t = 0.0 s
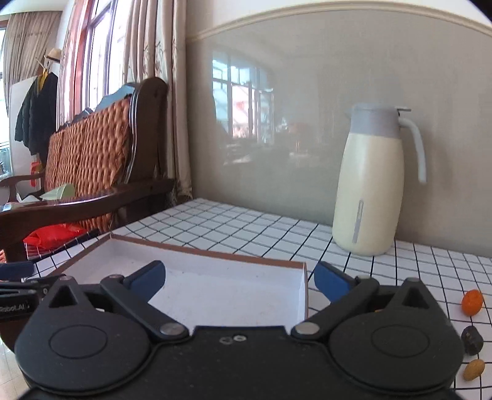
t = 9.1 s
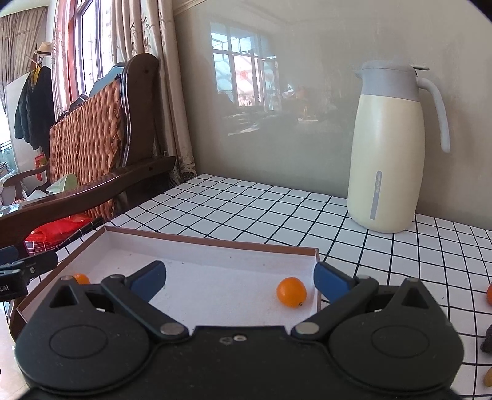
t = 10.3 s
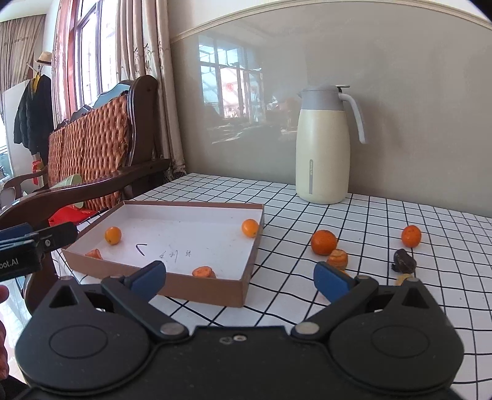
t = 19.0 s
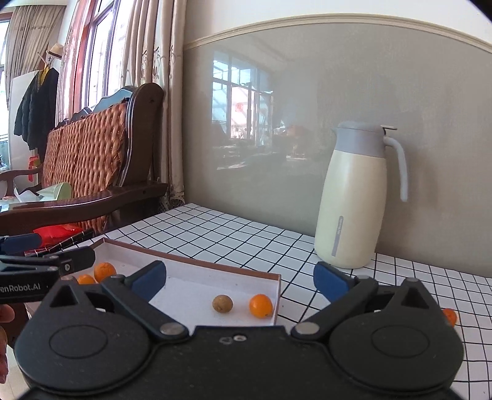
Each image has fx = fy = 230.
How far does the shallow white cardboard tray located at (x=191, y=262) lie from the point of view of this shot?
345 millimetres.
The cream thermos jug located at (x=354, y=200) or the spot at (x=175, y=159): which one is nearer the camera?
The cream thermos jug located at (x=354, y=200).
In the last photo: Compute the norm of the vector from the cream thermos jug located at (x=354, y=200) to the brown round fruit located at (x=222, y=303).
273 millimetres.
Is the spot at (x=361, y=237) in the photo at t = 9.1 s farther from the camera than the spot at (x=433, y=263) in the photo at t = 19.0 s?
No.
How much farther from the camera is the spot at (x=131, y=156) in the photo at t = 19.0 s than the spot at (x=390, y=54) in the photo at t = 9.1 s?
345 millimetres.
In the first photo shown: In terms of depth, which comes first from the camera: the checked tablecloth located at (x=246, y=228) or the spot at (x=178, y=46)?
The checked tablecloth located at (x=246, y=228).
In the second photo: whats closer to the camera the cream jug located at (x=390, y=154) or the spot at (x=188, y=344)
The spot at (x=188, y=344).
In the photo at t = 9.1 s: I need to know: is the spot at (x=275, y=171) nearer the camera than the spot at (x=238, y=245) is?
No.
